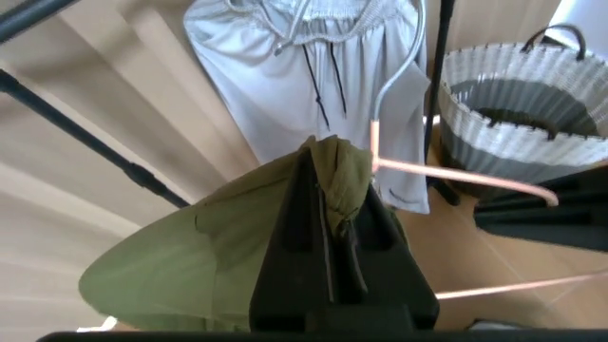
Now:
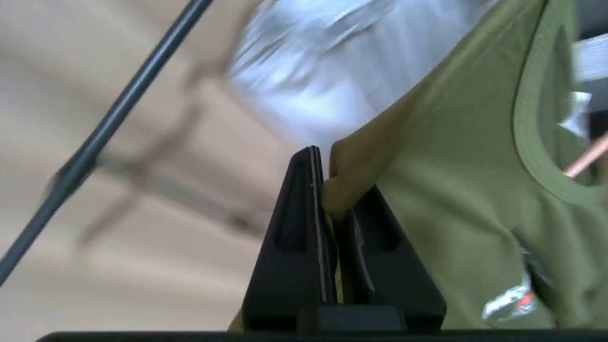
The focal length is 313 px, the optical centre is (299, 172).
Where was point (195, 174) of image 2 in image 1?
[108, 106]
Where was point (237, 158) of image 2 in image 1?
[162, 104]
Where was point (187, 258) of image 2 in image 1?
[72, 189]
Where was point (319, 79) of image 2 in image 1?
[272, 64]
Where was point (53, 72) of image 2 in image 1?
out of view
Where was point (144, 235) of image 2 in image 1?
[25, 151]
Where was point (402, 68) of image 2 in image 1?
[350, 90]
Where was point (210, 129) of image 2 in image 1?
[141, 65]
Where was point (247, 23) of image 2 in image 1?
out of view
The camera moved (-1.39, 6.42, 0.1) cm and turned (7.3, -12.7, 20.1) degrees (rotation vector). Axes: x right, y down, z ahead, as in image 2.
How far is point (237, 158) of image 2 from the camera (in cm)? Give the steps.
Match in image 1: (162, 104)
Lens distortion: small
Without the rotation = (162, 104) rotated by (-7.3, 12.7, -20.1) degrees = (231, 183)
Shift in y = 183 - 158 = 25 px
Pixels from centre = 183 - 172 = 11 px
Depth = (focal length × move down - pixels from centre × move ahead) / shift = (313 × 6.42 - 11 × 0.1) / 25 = (2009.46 - 1.1) / 25 = 2008.36 / 25 = 80.3 cm
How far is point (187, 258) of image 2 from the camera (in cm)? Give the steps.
Match in image 1: (72, 189)
Lens distortion: small
Without the rotation = (72, 189) rotated by (-7.3, 12.7, -20.1) degrees = (182, 284)
Shift in y = 284 - 258 = 26 px
Pixels from centre = 284 - 172 = 112 px
Depth = (focal length × move down - pixels from centre × move ahead) / shift = (313 × 6.42 - 112 × 0.1) / 26 = (2009.46 - 11.2) / 26 = 1998.26 / 26 = 76.9 cm
